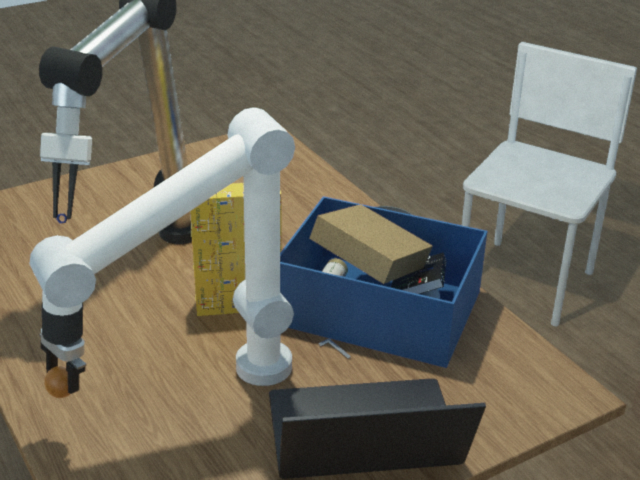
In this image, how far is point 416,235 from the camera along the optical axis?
7.743 feet

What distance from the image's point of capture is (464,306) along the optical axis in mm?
2201

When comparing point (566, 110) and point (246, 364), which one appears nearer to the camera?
point (246, 364)

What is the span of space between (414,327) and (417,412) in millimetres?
413

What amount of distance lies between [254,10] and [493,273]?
2.999 m

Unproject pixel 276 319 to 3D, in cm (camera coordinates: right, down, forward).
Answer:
(-8.7, 15.9, 201.4)

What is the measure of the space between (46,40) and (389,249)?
4152 mm

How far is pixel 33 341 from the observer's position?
2.198 meters

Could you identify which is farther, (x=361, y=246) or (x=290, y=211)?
(x=290, y=211)

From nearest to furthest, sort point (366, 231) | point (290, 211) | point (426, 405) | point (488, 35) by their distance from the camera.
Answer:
point (426, 405), point (366, 231), point (290, 211), point (488, 35)

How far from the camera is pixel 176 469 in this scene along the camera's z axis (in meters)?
1.889

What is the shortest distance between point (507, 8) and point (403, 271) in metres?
4.513

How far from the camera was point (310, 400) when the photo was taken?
2.037m

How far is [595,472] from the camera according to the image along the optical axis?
3.013 meters

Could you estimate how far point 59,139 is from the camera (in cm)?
201.2

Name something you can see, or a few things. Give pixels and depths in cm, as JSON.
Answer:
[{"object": "laptop", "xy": [369, 430], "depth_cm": 175.8}]

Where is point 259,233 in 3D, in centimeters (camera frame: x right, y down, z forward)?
(-11.5, -1.2, 191.0)

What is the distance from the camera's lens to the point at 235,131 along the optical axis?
1.831 m
